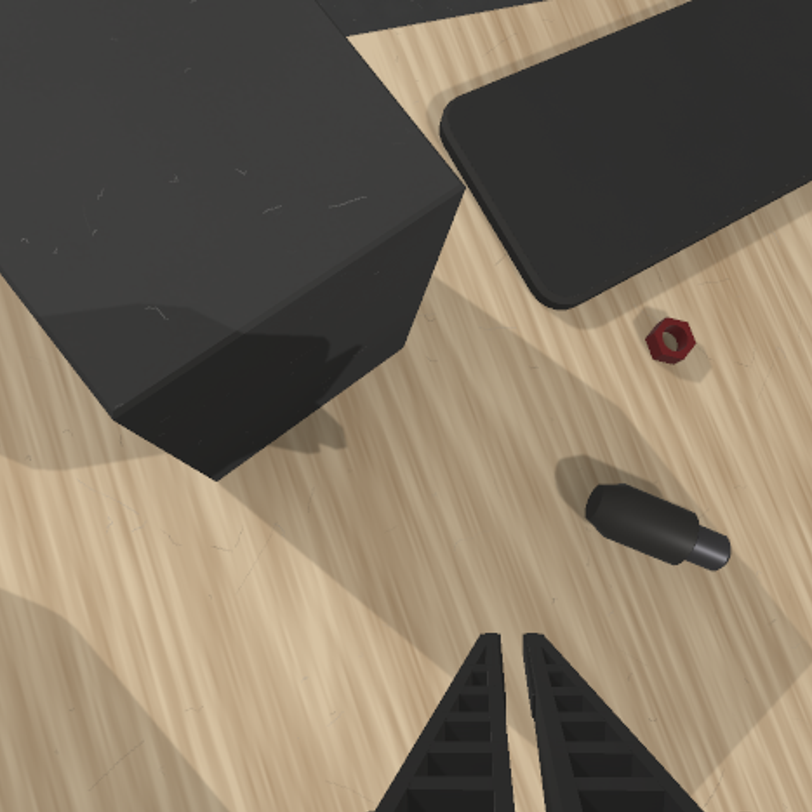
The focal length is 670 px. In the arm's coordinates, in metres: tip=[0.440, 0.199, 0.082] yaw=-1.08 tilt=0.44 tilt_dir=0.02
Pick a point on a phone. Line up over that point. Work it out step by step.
Phone: pixel (659, 138)
Spot straight below the gripper: (455, 614)
Error right in the picture ~ 0.069 m
Error up in the picture ~ 0.154 m
Picture right, in the arm's axes = (cos(yaw), sin(yaw)) = (cos(-1.08), sin(-1.08)) = (0.471, -0.882)
Picture up, in the arm's axes = (-sin(yaw), cos(yaw)) = (0.882, 0.471)
Move = error right * picture right + error up * picture up = 0.069 * (0.471, -0.882) + 0.154 * (0.882, 0.471) = (0.168, 0.012) m
Goal = tip + move = (0.440, 0.199) + (0.168, 0.012) = (0.608, 0.211) m
Distance to move = sqrt(0.168**2 + 0.012**2) = 0.168 m
Lined up before moving (within 0.02 m)? 0.168 >= 0.02, so no
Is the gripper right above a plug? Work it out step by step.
Plug: pixel (654, 527)
Spot straight below the gripper: (455, 614)
Error right in the picture ~ 0.055 m
Error up in the picture ~ 0.024 m
Picture right, in the arm's axes = (cos(yaw), sin(yaw)) = (cos(-1.08), sin(-1.08)) = (0.471, -0.882)
Picture up, in the arm's axes = (-sin(yaw), cos(yaw)) = (0.882, 0.471)
Move = error right * picture right + error up * picture up = 0.055 * (0.471, -0.882) + 0.024 * (0.882, 0.471) = (0.047, -0.037) m
Goal = tip + move = (0.440, 0.199) + (0.047, -0.037) = (0.487, 0.162) m
Distance to move = sqrt(0.047**2 + (-0.037)**2) = 0.060 m
Lined up (within 0.02 m)? 0.060 >= 0.02, so no
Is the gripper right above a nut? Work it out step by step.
Nut: pixel (677, 332)
Spot straight below the gripper: (455, 614)
Error right in the picture ~ 0.073 m
Error up in the picture ~ 0.088 m
Picture right, in the arm's axes = (cos(yaw), sin(yaw)) = (cos(-1.08), sin(-1.08)) = (0.471, -0.882)
Picture up, in the arm's axes = (-sin(yaw), cos(yaw)) = (0.882, 0.471)
Move = error right * picture right + error up * picture up = 0.073 * (0.471, -0.882) + 0.088 * (0.882, 0.471) = (0.112, -0.023) m
Goal = tip + move = (0.440, 0.199) + (0.112, -0.023) = (0.552, 0.176) m
Distance to move = sqrt(0.112**2 + (-0.023)**2) = 0.114 m
Lined up (within 0.02 m)? 0.114 >= 0.02, so no
